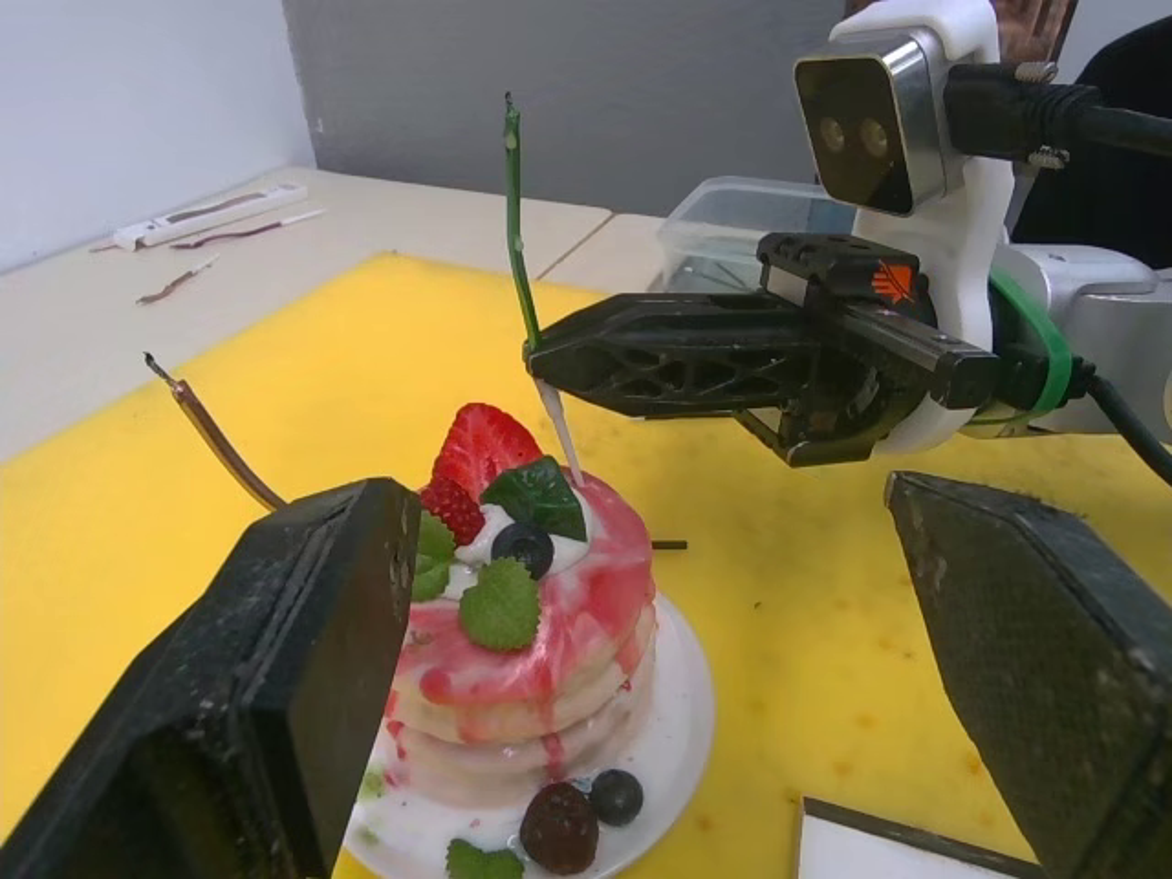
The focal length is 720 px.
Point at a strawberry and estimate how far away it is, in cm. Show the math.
Location: (445, 499)
Edge pixels: (431, 482), (475, 534)
Apparent size = √((475 - 431)² + (534 - 482)²) = 68 px
Real size ≈ 1.6 cm
Depth = focal length · real size / apparent size = 720 · 1.6 / 68 = 16.9 cm
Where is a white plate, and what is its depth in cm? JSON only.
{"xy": [400, 832], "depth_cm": 17.5}
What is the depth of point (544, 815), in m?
0.172
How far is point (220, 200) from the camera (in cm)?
72.7
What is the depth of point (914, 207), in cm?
16.9
